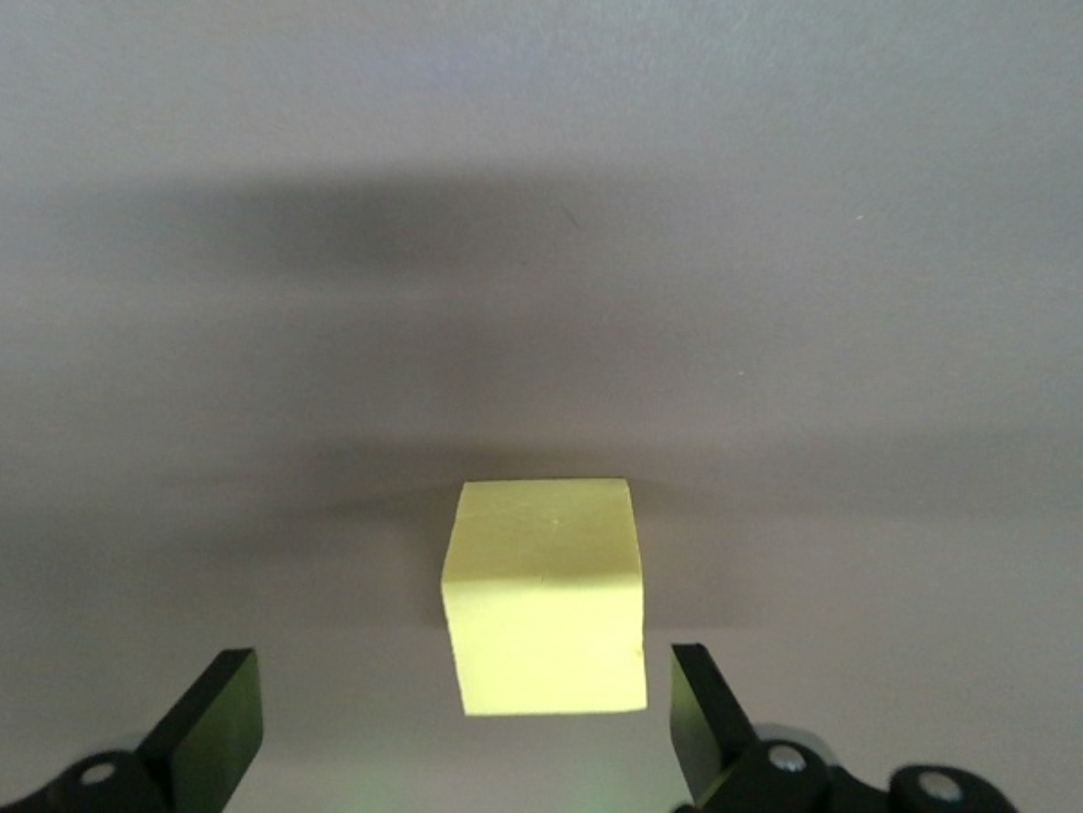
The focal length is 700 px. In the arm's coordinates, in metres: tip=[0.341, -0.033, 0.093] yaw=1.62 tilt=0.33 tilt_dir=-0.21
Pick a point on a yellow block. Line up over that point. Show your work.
Yellow block: at (540, 571)
Going straight down, the gripper lands at: (503, 448)
Error right in the picture ≈ 0.016 m
Error up in the picture ≈ -0.017 m
Picture right, in the arm's axes = (cos(yaw), sin(yaw)) = (cos(1.62), sin(1.62)) = (-0.049, 0.999)
Picture up, in the arm's axes = (-sin(yaw), cos(yaw)) = (-0.999, -0.049)
Move = error right × picture right + error up × picture up = 0.016 × (-0.049, 0.999) + (-0.017) × (-0.999, -0.049) = (0.016, 0.017) m
New position = tip + move = (0.341, -0.033) + (0.016, 0.017) = (0.357, -0.016) m
Length of the move = √(0.016² + 0.017²) = 0.023 m
Lined up before moving (within 0.02 m)? 0.023 ≥ 0.02, so no
